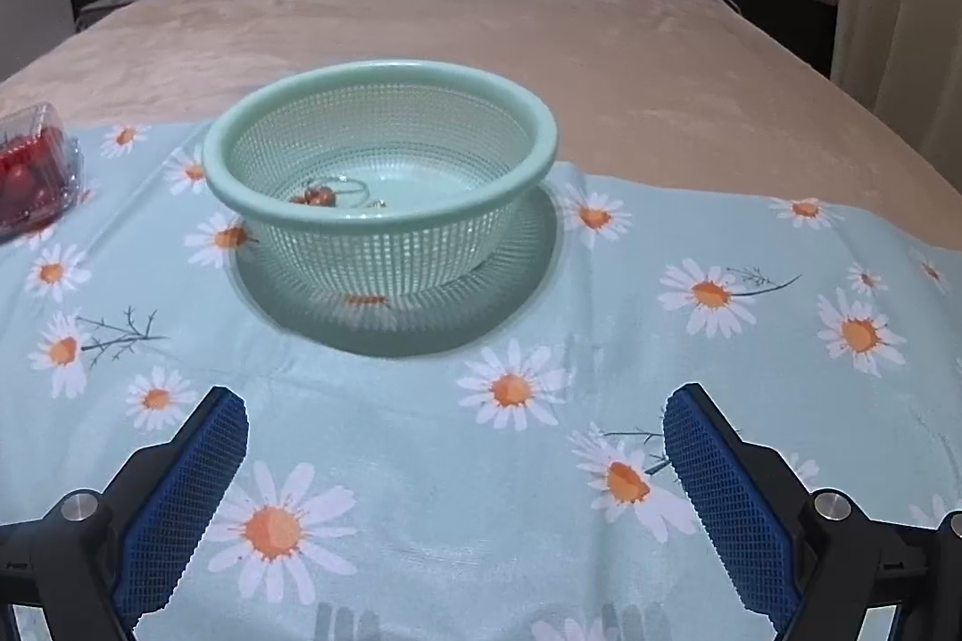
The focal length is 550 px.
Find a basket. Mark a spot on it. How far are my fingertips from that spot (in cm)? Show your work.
Where the fingertips would meet: pixel (452, 393), depth ≈ 12.9 cm
Basket: pixel (427, 153), depth ≈ 41.3 cm
Forward = object depth − fingertip depth = 41.3 − 12.9 = 28.4 cm
Right of the fingertips ≈ -1.6 cm
Down from the fingertips ≈ -10.4 cm
Distance = √(forward² + right² + down²) = √(28.4² + (-1.6)² + (-10.4)²) = 30.3 cm
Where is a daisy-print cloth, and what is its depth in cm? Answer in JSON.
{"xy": [457, 584], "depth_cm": 17.6}
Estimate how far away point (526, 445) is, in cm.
23.0
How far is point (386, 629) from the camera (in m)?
0.160
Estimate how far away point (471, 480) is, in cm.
21.6
